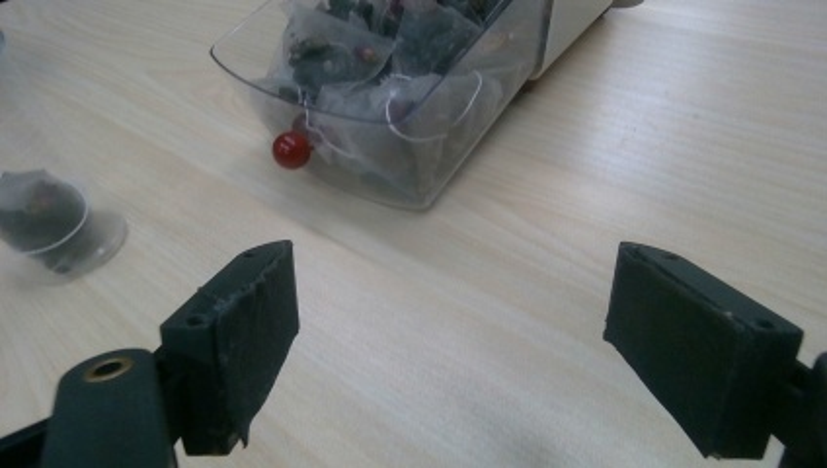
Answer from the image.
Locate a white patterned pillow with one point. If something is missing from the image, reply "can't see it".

can't see it

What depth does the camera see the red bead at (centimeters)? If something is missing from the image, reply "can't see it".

19.2 cm

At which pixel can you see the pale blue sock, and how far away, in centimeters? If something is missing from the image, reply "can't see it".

can't see it

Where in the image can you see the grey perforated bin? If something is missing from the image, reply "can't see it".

can't see it

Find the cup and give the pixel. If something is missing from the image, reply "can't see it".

45,221

